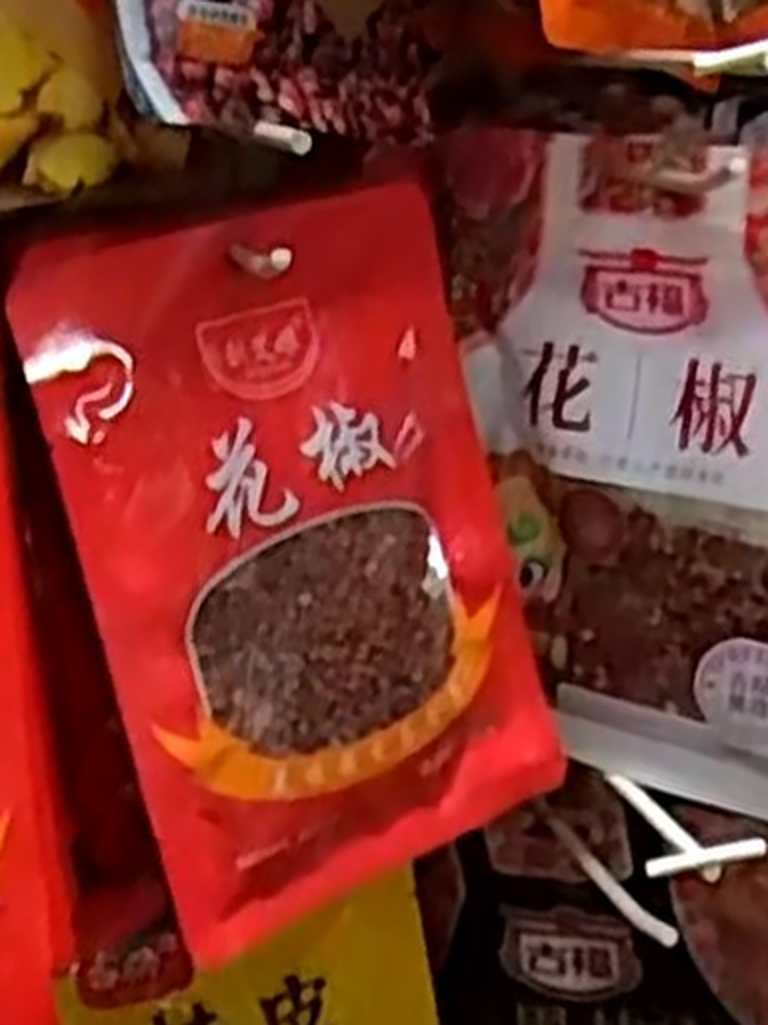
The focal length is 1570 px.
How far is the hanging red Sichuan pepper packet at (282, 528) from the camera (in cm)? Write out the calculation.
Opposite edges: (198, 217), (386, 873)
Real size ≈ 20.7 cm
Size in the image = √((386 − 198)² + (873 − 217)²) = 682 px
Distance = focal length × real size ÷ size in the image = 1570 × 20.7 ÷ 682 = 47.7 cm
